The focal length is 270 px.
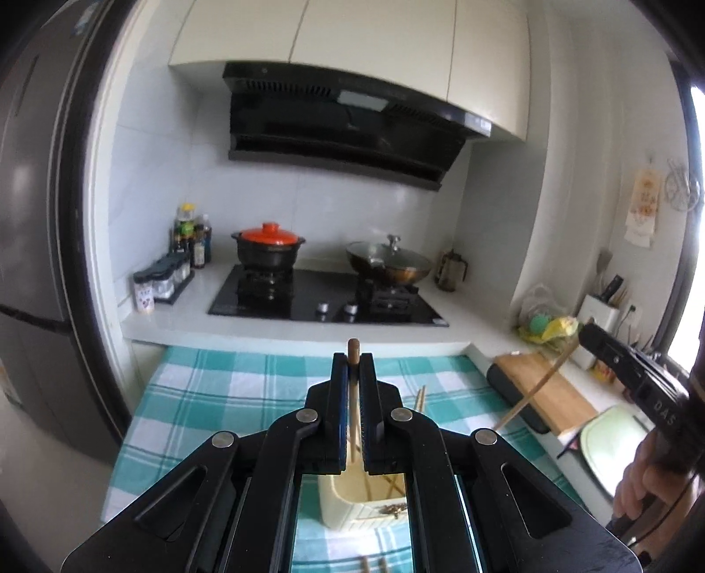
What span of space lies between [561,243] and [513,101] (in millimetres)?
583

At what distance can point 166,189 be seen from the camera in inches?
29.17

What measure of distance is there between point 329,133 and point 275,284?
568 millimetres

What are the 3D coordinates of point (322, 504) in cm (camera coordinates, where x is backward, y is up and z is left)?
(-30.6, -31.0, 4.0)

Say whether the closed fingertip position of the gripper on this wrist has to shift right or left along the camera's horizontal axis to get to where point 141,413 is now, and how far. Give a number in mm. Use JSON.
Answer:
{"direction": "left", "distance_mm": 417}

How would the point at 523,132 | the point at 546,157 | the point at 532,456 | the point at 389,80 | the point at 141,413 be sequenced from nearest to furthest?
the point at 141,413
the point at 532,456
the point at 389,80
the point at 546,157
the point at 523,132

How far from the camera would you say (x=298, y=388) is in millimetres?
578

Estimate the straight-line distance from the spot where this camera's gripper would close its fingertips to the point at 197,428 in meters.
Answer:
0.455

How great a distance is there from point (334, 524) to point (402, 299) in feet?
2.500

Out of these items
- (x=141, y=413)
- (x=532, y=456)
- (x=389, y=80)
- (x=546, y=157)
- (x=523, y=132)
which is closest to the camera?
(x=141, y=413)

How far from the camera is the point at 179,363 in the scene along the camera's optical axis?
545mm

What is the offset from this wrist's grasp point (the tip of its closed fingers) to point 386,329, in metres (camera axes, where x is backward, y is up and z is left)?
(-0.660, -0.074, -0.107)

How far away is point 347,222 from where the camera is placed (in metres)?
1.158

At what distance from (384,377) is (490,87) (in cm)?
102.6

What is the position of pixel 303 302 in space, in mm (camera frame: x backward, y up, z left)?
(-853, -34, 148)

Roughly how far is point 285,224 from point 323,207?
17.3 cm

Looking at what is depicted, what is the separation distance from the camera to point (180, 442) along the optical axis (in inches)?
14.30

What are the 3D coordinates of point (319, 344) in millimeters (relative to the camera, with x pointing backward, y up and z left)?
(-673, -131, 78)

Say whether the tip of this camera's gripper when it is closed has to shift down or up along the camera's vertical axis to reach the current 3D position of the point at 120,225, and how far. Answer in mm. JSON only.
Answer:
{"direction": "up", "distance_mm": 207}

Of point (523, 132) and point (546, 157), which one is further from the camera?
point (523, 132)

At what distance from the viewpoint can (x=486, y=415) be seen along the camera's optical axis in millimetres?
562

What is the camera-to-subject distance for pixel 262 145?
883 millimetres

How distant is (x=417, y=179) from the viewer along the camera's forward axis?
3.443 feet

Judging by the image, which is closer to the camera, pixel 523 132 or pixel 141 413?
pixel 141 413

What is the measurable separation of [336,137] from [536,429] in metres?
1.086

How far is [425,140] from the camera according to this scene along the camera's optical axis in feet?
2.965

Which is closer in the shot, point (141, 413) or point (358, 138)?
point (141, 413)
